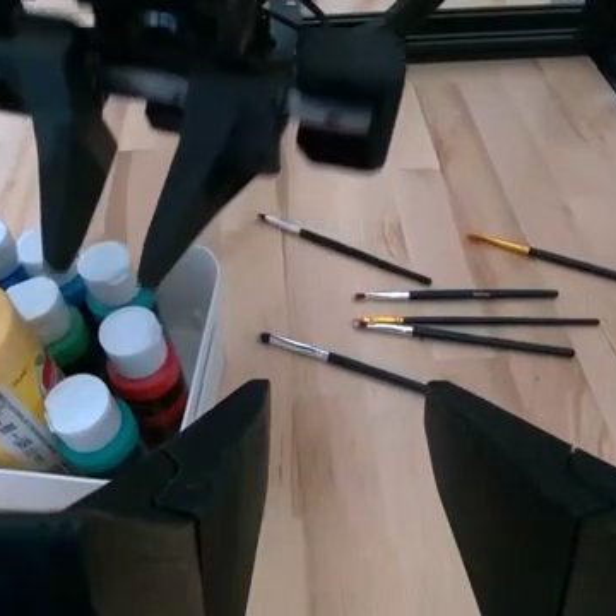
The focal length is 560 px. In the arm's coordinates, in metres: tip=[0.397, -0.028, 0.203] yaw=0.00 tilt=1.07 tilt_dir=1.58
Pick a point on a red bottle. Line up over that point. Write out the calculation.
Red bottle: at (142, 367)
Going straight down, the gripper lands: below the picture
Gap right in the picture ≈ -0.084 m
Gap up in the picture ≈ 0.089 m
Picture right, in the arm's axes = (cos(yaw), sin(yaw)) = (cos(0.00), sin(0.00)) = (1.000, 0.000)
Picture up, in the arm's axes = (-sin(yaw), cos(yaw)) = (0.000, 1.000)
Move = gap right · picture right + gap up · picture up = -0.084 · (1.000, 0.000) + 0.089 · (0.000, 1.000) = (-0.084, 0.089) m
Goal = tip + move = (0.397, -0.028) + (-0.084, 0.089) = (0.313, 0.061) m
Length of the move = √((-0.084)² + 0.089²) = 0.122 m
Already lined up (within 0.02 m)? 0.122 ≥ 0.02, so no
